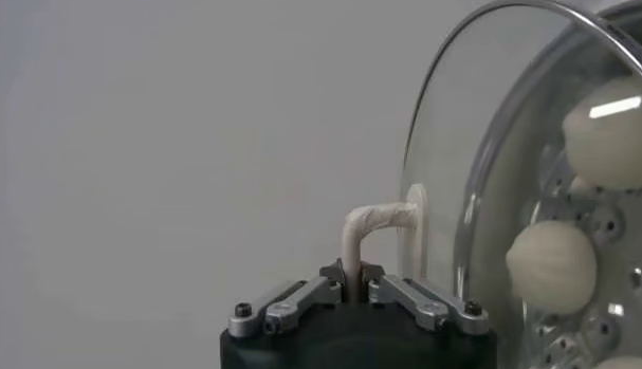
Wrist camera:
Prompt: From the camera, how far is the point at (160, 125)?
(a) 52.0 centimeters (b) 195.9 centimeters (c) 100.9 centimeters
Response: (a) 52.0 centimeters

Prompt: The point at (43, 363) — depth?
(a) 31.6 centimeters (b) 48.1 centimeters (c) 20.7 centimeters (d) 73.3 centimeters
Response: (b) 48.1 centimeters

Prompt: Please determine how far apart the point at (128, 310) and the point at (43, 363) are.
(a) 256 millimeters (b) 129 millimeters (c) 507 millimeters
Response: (b) 129 millimeters

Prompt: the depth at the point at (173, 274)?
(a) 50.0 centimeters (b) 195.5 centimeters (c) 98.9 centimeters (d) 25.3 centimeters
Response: (a) 50.0 centimeters

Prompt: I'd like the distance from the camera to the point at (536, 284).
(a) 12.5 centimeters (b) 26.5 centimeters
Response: (b) 26.5 centimeters

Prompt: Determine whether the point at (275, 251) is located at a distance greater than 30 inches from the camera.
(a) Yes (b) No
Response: (b) No

